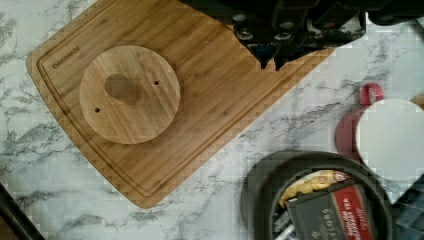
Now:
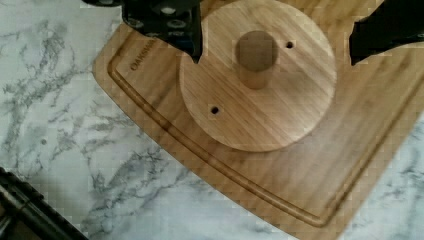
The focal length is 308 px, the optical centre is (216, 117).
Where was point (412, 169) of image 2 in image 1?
[215, 176]
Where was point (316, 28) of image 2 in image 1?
[174, 77]
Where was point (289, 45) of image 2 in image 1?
[156, 83]
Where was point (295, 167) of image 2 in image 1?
[142, 158]
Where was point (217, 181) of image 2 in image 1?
[90, 156]
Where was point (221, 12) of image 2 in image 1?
[119, 49]
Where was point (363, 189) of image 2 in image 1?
[178, 180]
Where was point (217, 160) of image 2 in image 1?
[94, 142]
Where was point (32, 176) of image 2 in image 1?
out of view
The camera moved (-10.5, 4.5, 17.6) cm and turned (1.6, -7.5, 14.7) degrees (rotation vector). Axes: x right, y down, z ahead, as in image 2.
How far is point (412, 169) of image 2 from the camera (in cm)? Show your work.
Match in image 1: (215, 176)
Lens distortion: small
Without the rotation = (215, 176) rotated by (-1.6, 7.5, -14.7) degrees = (272, 179)
Parallax in x = 272 − 412 = -140 px
Pixels from centre = 272 − 216 = 56 px
Depth = (focal length × move right − pixels from centre × move ahead) / parallax = (308 × (-10.5) − 56 × 17.6) / (-140) = (-3234 − 985.6) / (-140) = -4219.6 / (-140) = 30.1 cm
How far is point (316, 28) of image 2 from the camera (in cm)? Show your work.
Match in image 1: (174, 77)
Lens distortion: small
Without the rotation = (174, 77) rotated by (-1.6, 7.5, -14.7) degrees = (207, 93)
Parallax in x = 207 − 316 = -109 px
Pixels from centre = 207 − 216 = -9 px
Depth = (focal length × move right − pixels from centre × move ahead) / parallax = (308 × (-10.5) − (-9) × 17.6) / (-109) = (-3234 − (-158.4)) / (-109) = -3075.6 / (-109) = 28.2 cm
